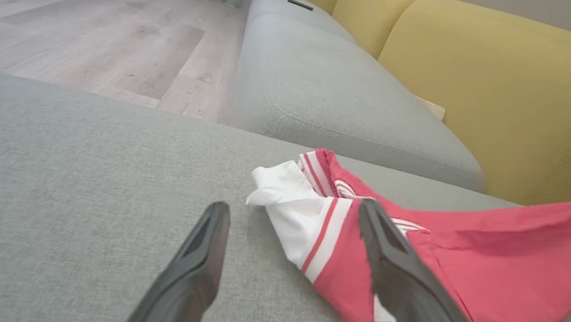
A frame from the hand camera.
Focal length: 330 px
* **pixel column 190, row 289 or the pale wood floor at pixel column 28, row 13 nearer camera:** Pixel column 190, row 289
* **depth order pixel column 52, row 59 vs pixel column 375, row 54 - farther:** Pixel column 375, row 54
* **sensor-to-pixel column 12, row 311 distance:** 0.16 m
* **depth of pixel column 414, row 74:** 1.26 m
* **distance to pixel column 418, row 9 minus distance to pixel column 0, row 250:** 1.23 m
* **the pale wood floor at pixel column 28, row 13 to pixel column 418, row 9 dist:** 1.70 m
